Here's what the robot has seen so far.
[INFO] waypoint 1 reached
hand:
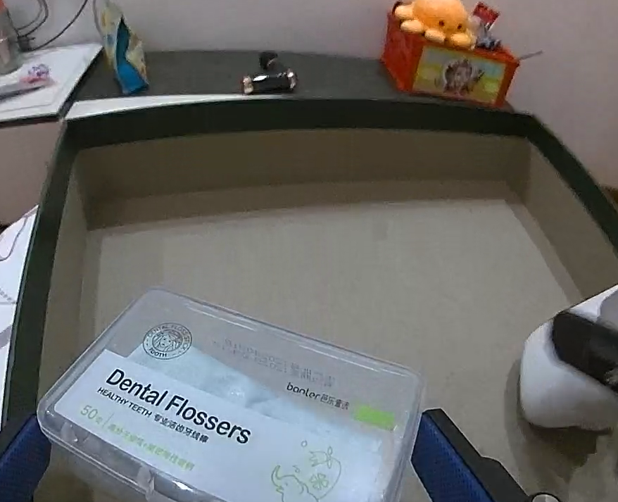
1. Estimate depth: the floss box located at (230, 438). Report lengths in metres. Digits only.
0.088
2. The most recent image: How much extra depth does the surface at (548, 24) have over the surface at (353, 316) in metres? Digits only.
0.917
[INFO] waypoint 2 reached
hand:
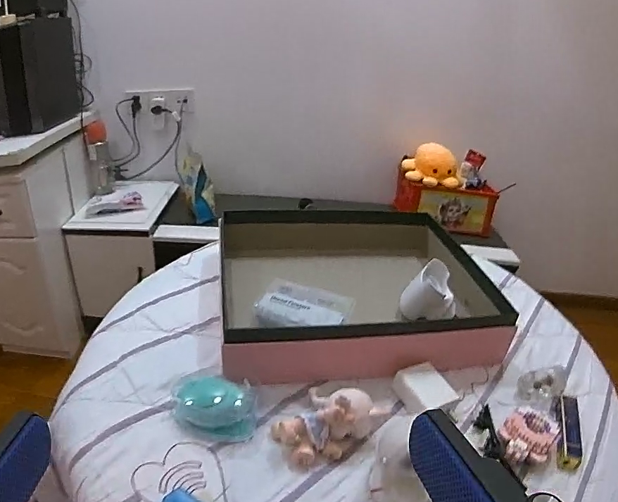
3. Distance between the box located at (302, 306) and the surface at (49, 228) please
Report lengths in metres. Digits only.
1.050
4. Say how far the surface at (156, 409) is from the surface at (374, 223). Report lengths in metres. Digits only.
0.369
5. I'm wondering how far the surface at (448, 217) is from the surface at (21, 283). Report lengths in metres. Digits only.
1.392
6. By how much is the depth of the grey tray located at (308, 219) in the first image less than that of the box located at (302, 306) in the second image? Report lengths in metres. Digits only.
0.175
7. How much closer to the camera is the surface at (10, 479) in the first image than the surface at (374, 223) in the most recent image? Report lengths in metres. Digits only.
0.503
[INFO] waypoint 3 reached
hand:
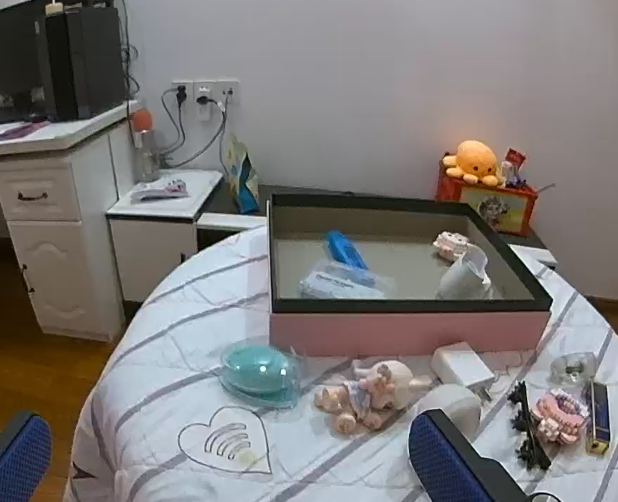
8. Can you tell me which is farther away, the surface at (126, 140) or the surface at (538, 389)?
surface at (126, 140)
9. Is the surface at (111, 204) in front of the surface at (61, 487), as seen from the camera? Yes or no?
No
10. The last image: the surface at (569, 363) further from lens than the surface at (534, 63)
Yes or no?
No
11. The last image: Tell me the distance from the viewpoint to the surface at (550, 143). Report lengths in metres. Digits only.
1.459
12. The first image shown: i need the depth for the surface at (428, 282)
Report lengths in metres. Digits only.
0.212
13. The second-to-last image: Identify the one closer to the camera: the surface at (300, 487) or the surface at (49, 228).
surface at (300, 487)
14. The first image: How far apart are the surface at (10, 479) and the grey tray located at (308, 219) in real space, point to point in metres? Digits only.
0.183
